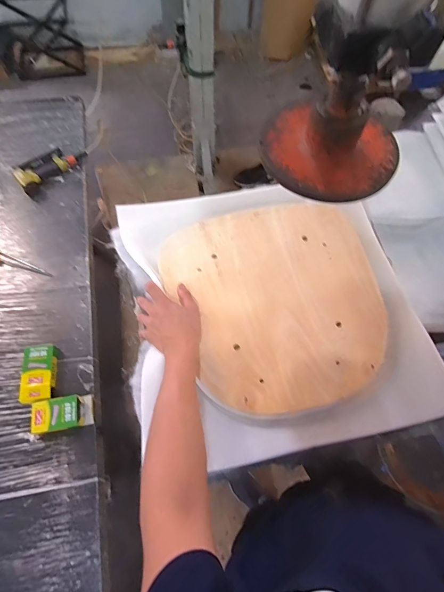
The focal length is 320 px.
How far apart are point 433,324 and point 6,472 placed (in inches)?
70.12

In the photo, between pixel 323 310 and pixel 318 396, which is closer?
pixel 318 396

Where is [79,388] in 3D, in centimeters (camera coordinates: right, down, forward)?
(-38.0, 24.8, 86.5)

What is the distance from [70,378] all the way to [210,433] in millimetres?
504

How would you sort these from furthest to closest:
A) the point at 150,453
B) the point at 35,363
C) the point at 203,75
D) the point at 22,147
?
the point at 203,75, the point at 22,147, the point at 35,363, the point at 150,453

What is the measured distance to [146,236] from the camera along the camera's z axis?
0.704m

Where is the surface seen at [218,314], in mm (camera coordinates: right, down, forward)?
(-7, 36, 630)

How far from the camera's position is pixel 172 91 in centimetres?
244.9

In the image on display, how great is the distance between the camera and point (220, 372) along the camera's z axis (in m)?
0.583

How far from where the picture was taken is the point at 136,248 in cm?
68.0

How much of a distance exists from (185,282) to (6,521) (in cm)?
70.7

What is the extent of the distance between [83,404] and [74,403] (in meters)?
0.031

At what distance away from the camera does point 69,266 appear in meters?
1.013

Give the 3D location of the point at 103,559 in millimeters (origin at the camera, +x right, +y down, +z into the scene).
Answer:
(-272, 602, 739)

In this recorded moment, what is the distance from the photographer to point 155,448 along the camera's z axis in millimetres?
396

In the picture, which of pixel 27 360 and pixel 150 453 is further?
pixel 27 360

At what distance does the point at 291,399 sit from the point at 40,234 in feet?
3.197

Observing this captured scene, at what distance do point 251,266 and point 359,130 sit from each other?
0.382 m

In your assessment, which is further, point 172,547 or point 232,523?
point 232,523

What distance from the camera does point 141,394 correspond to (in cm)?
55.1

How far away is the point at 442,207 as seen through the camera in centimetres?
156.6

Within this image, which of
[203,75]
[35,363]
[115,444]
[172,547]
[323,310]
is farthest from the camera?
[203,75]

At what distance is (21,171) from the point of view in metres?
1.121
